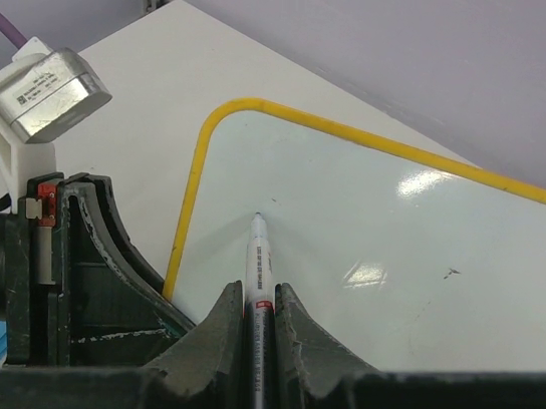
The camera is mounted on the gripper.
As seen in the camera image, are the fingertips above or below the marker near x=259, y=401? above
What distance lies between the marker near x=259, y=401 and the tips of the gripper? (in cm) 5.7 cm
